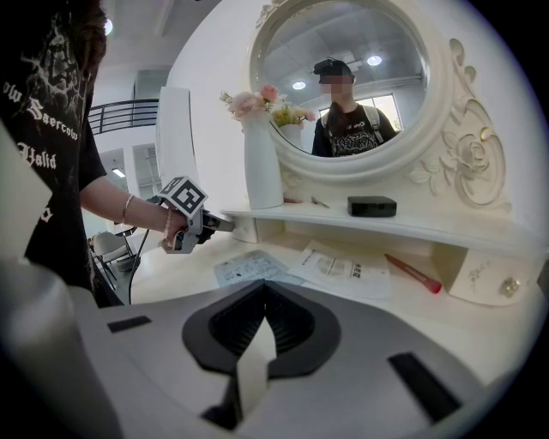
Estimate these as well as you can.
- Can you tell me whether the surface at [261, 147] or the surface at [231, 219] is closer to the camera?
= surface at [261, 147]
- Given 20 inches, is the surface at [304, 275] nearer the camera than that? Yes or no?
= Yes.
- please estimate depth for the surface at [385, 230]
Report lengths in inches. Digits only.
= 5.0
